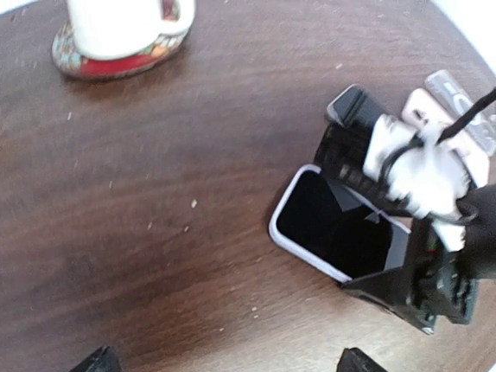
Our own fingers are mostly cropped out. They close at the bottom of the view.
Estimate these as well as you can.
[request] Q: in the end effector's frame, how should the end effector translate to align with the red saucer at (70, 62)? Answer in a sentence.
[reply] Depth aside, aligning with the red saucer needs a move of 16.8 centimeters to the left and 13.2 centimeters up.
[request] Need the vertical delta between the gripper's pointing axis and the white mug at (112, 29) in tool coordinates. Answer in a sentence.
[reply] Seen from the wrist camera, the white mug at (112, 29) sits off the gripper axis vertically, at 15.7 centimeters up.
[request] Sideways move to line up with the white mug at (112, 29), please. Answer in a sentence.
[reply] In the left-right direction, the white mug at (112, 29) is displaced from the claw by 11.3 centimeters to the left.
